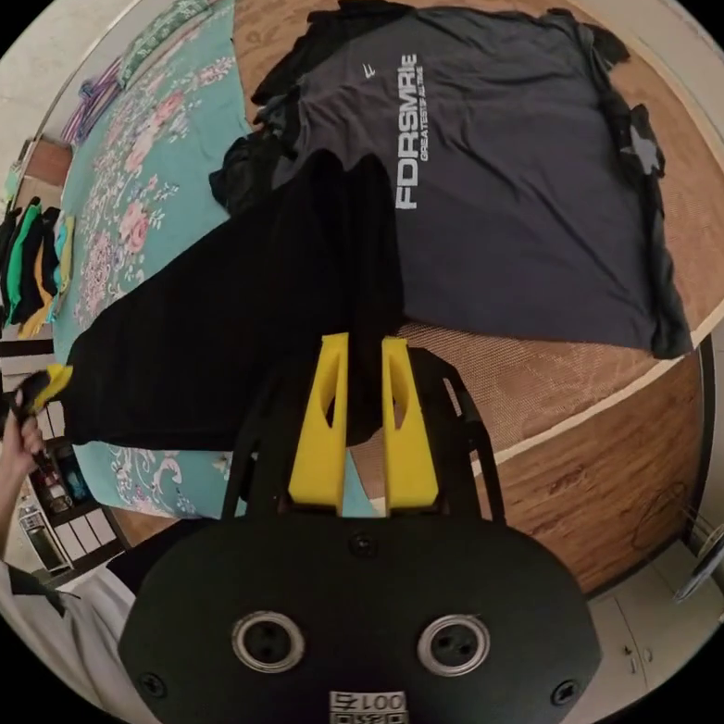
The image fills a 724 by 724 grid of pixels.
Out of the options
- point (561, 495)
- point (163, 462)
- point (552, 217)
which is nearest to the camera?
point (552, 217)

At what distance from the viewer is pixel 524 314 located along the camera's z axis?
28.6cm

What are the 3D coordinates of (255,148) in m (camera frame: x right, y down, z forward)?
(-0.186, -0.366, 0.331)

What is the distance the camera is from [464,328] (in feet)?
1.01

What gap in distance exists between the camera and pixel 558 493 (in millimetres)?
948

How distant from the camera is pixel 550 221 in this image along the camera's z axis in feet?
0.87

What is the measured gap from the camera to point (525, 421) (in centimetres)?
29.0

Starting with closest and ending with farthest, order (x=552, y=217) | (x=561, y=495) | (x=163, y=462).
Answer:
(x=552, y=217) < (x=163, y=462) < (x=561, y=495)

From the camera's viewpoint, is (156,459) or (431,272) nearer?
(431,272)

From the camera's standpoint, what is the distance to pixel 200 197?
40.8 centimetres

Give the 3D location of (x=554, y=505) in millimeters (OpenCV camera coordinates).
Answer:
(938, 721, 958)

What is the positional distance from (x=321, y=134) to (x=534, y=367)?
47.8cm

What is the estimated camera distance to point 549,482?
95.5 centimetres

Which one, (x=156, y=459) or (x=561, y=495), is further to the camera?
(x=561, y=495)

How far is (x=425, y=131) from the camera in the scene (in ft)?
0.93

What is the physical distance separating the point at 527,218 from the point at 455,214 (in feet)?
0.33

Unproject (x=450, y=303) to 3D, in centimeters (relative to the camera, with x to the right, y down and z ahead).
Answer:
(11.1, -7.3, 30.9)

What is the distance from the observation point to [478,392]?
1.008 feet

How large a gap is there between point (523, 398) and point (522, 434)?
0.05m

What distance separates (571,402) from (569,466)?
3.432 feet

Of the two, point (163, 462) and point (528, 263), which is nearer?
point (528, 263)

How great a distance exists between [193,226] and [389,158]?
403 mm

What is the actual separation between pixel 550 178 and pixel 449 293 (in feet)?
0.81
